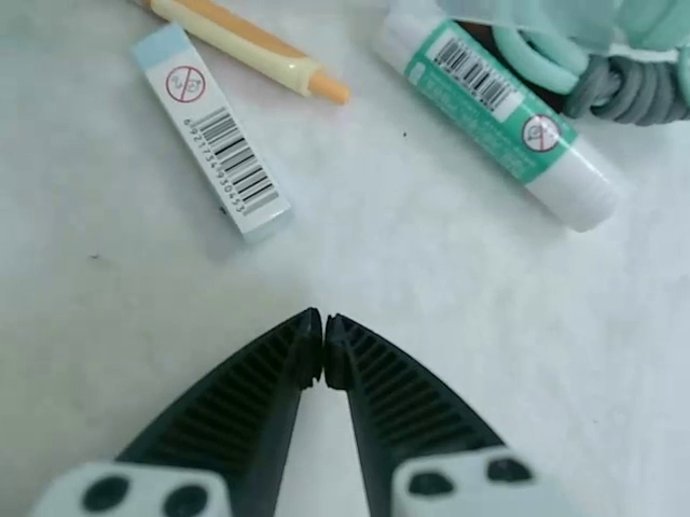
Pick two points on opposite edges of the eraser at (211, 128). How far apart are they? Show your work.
Actual span ≈ 1.5 cm
Endpoints: (186, 143), (234, 115)
Span in the image = √((234 - 186)² + (143 - 115)²) = 56 px
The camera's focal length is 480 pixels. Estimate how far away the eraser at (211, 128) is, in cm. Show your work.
Distance from the camera = focal length · actual span / span in the image = 480 · 1.5 / 56 = 12.9 cm
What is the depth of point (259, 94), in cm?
14.7
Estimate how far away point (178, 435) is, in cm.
8.8
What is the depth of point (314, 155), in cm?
14.5
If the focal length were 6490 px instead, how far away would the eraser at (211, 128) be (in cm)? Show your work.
Distance from the camera = focal length · actual span / span in the image = 6490 · 1.5 / 56 = 173.8 cm
